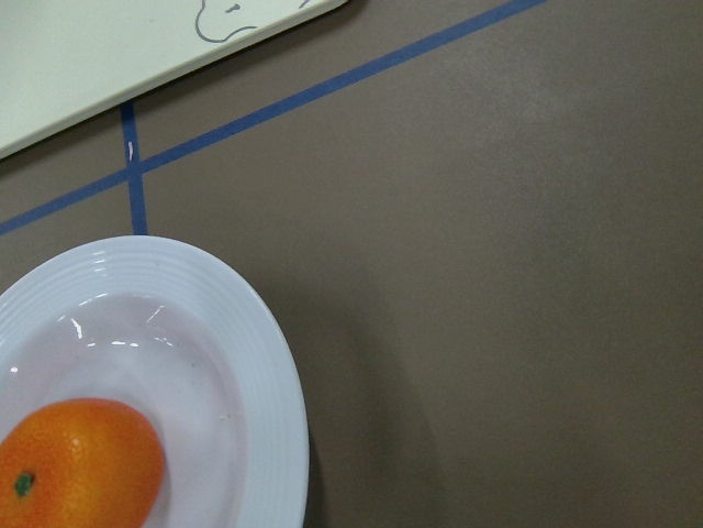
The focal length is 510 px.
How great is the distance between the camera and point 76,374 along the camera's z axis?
0.896ft

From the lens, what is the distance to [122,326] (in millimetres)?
269

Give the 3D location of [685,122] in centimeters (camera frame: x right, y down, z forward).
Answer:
(16.0, -6.7, 24.3)

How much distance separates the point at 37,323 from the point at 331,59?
22.6cm

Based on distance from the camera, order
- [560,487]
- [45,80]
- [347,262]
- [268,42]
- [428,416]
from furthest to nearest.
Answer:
[45,80] → [268,42] → [347,262] → [428,416] → [560,487]

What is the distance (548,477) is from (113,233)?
10.87 inches

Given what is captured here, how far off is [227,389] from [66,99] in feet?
0.866

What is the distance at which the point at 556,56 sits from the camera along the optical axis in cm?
27.3

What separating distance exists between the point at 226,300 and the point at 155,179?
125 millimetres

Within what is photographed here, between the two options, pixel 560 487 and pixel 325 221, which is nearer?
pixel 560 487

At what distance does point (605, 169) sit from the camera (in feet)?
0.808

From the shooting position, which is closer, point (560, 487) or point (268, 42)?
point (560, 487)

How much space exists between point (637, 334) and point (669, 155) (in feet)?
0.291

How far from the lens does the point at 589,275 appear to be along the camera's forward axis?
0.232 m

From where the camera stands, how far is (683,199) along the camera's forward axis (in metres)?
0.232

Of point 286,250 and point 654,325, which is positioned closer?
point 654,325

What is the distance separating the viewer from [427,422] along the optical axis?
23.1 centimetres

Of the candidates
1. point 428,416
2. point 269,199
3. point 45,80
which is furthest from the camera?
point 45,80

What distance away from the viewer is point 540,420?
0.718 feet

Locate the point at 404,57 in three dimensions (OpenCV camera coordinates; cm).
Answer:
(3.1, -12.1, 29.9)

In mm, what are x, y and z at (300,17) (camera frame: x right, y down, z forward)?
(-33, -154, 320)

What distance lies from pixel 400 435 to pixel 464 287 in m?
0.075

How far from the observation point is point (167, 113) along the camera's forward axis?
0.337 metres
